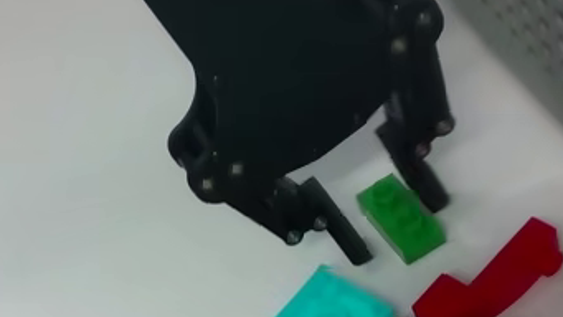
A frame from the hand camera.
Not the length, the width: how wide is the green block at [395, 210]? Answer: 1.7 centimeters
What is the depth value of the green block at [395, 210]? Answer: 34.9 centimeters
